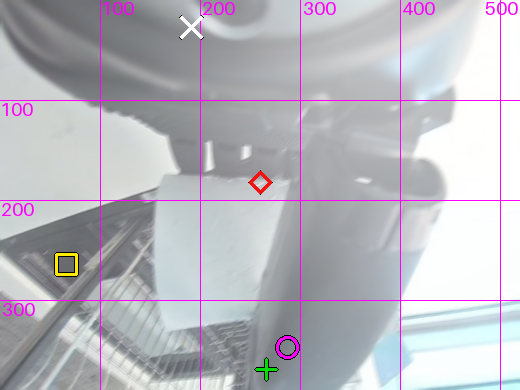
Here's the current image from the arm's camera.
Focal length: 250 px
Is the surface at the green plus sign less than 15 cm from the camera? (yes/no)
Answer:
yes
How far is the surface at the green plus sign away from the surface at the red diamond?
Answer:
~7.0 cm
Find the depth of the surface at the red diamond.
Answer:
~11.1 cm
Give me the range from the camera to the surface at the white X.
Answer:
~4.1 cm
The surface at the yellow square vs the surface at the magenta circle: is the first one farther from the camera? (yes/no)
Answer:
yes
